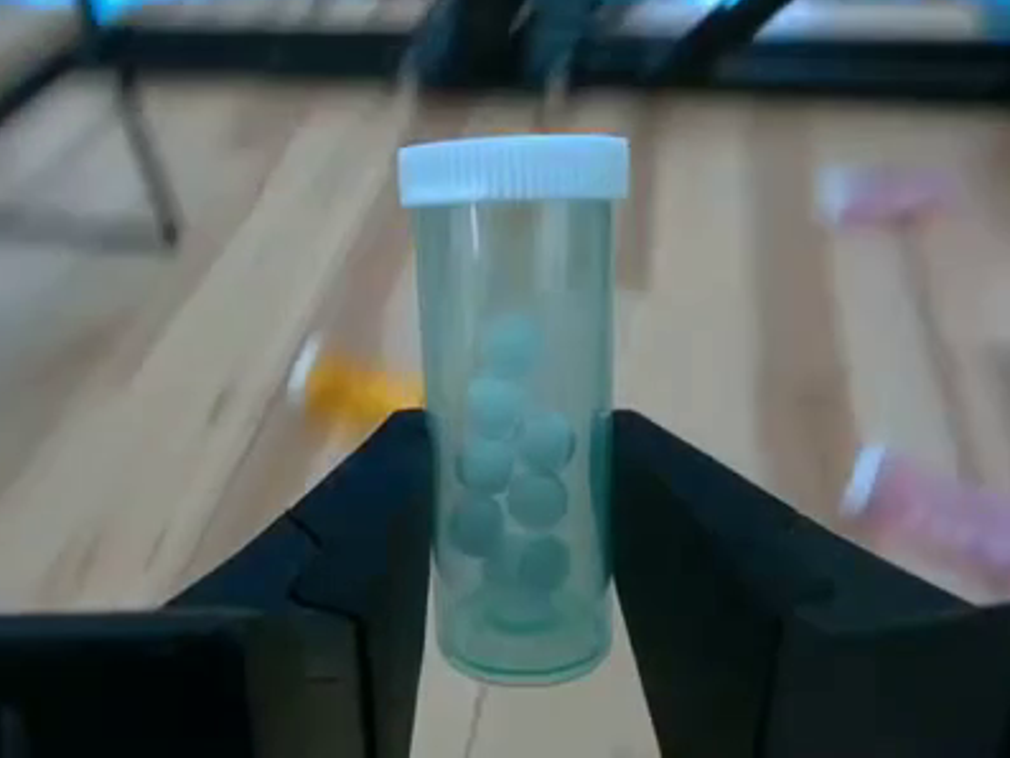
Determine the length of the teal bottle. Report lengths in cm. Just the number.
6.0

How wide must the gripper open to fit around the teal bottle? Report lengths in cm. Just the number.
2.1

What depth does the camera see the teal bottle at? Report lengths in cm. Just the number.
8.8

